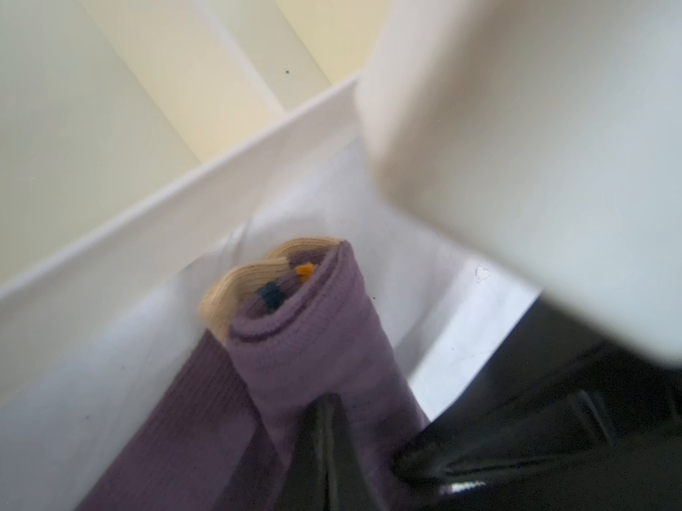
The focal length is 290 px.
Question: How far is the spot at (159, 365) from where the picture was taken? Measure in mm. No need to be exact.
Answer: 94 mm.

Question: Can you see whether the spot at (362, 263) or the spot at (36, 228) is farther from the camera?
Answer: The spot at (362, 263).

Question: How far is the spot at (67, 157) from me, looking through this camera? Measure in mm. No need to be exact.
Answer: 88 mm.

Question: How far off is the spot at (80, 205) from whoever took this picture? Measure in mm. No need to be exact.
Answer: 88 mm.

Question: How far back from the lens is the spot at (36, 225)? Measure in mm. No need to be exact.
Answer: 83 mm.

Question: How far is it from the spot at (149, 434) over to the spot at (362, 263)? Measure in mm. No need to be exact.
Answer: 96 mm.

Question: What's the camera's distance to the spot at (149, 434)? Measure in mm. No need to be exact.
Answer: 87 mm.

